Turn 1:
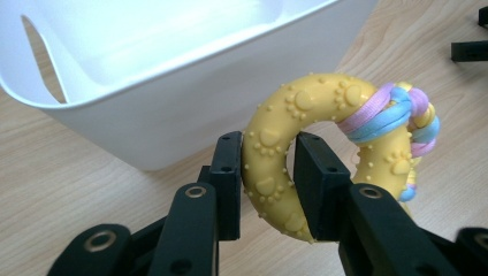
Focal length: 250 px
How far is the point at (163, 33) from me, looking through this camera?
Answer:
30.2 cm
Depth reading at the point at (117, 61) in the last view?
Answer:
28.7 cm
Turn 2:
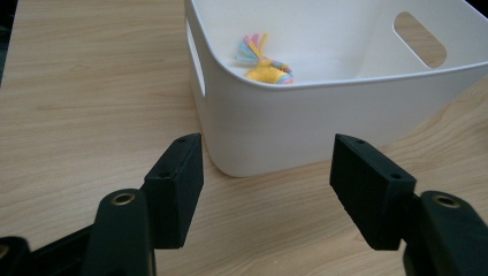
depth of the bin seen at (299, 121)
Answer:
17.9 cm
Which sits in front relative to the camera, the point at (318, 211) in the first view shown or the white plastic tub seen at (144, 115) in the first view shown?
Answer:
the point at (318, 211) in the first view shown
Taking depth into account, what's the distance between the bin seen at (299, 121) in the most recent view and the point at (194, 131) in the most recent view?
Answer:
14.5 cm
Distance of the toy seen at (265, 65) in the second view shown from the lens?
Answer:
33.1 cm
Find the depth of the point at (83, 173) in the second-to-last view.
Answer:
24.8 cm
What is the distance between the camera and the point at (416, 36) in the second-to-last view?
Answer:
33.5 cm
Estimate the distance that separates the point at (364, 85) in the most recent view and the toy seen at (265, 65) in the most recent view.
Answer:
19.1 cm
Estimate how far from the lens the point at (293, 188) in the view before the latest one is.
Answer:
9.9 cm
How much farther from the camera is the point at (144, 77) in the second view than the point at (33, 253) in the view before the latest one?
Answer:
9.5 cm
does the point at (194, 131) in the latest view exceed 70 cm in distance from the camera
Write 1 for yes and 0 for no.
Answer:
0
